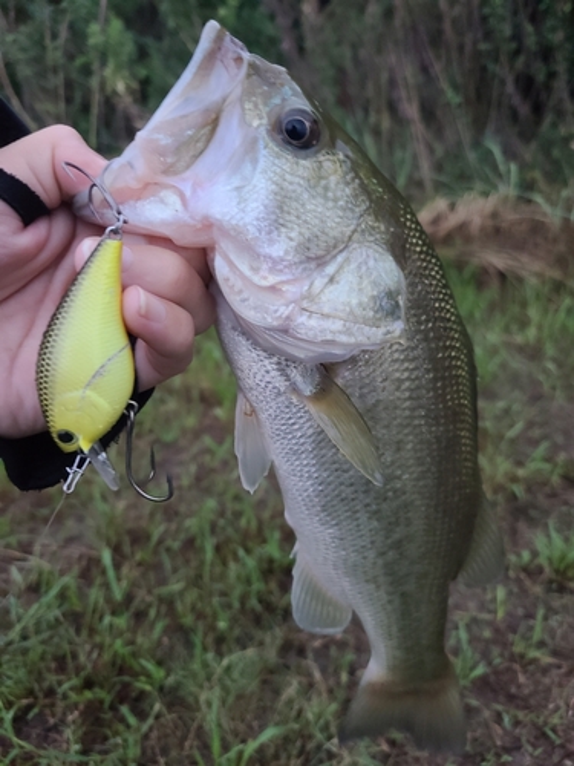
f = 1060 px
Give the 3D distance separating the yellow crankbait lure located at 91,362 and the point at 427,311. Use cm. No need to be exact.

12

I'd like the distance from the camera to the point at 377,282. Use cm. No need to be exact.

33

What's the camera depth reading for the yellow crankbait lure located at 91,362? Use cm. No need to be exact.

30

